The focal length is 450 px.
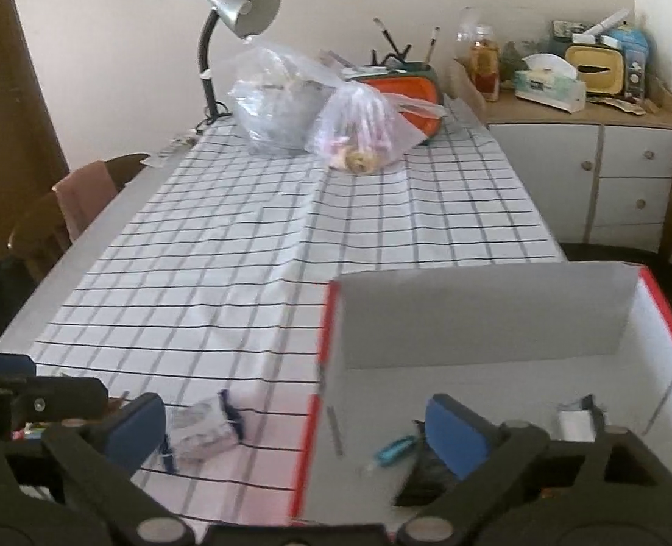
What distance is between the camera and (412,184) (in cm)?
72.4

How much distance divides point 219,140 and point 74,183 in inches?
14.68

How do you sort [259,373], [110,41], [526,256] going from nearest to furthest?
[259,373], [526,256], [110,41]

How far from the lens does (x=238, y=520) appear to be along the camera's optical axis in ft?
1.01

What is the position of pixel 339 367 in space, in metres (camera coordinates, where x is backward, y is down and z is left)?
(-0.369, 0.078, -0.003)

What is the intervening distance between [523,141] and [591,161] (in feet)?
0.62

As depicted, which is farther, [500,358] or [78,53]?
[78,53]

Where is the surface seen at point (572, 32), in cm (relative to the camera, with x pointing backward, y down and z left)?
(-100.4, -66.5, -66.6)

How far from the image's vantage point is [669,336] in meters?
0.28

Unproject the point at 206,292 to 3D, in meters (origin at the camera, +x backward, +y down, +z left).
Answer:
(-0.560, 0.024, 0.163)

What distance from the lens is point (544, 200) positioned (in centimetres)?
100.2

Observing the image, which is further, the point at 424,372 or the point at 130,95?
the point at 130,95

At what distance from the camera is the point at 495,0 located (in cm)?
101.5

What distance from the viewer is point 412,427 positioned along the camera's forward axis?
1.197ft

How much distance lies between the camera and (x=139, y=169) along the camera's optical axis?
104.3 centimetres

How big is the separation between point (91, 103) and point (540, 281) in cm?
138.9

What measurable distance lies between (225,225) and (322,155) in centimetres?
24.3

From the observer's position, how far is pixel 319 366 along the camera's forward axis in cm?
29.9

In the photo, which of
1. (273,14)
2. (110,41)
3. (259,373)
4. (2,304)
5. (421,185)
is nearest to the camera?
(259,373)

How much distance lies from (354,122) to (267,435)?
0.56 meters

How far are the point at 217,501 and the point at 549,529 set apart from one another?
13.15 inches

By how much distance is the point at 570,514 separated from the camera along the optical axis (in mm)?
55

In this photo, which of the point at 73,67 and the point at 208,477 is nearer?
the point at 208,477
